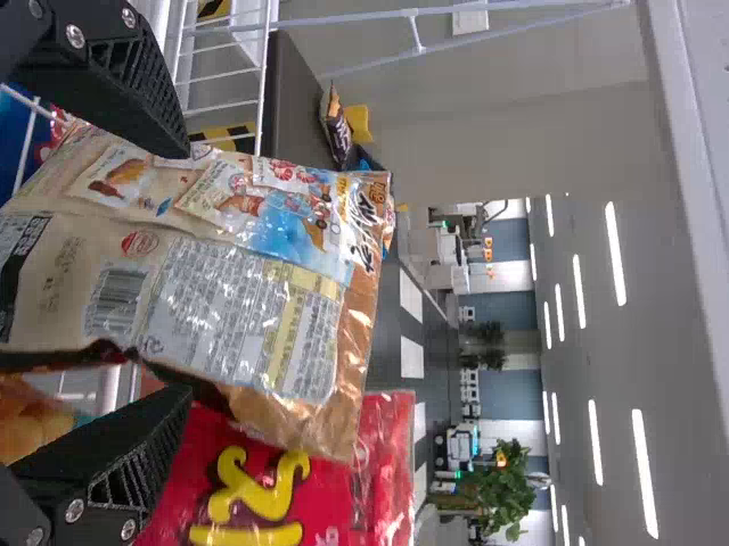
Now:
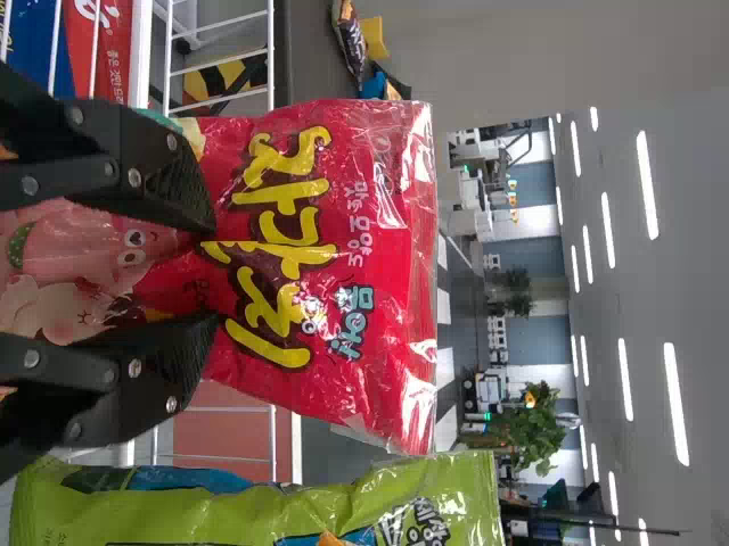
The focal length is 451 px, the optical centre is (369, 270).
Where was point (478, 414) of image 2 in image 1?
[449, 472]
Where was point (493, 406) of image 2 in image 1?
[464, 464]
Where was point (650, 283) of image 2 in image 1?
[619, 347]
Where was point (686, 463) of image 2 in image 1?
[654, 534]
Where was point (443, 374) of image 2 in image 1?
[416, 429]
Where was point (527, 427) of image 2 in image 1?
[498, 487]
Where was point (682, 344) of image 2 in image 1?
[650, 408]
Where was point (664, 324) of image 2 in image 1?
[632, 389]
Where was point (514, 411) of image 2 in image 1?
[485, 469]
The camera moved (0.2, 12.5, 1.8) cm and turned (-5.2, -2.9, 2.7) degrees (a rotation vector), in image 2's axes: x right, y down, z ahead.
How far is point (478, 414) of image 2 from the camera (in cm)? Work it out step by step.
Match in image 1: (449, 472)
Lens distortion: small
With the camera's turn undone = (449, 472) rotated by (5.2, 2.9, -2.7) degrees = (478, 422)
Parallax in y = 422 − 414 = 8 px, too small to triangulate
Depth by eye ≈ 665.9 cm
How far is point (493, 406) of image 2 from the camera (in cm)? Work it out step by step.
Match in image 1: (464, 464)
Lens distortion: small
With the camera's turn undone = (464, 464) rotated by (5.2, 2.9, -2.7) degrees = (492, 414)
Parallax in y = 414 − 406 = 8 px, too small to triangulate
Depth by eye ≈ 667.7 cm
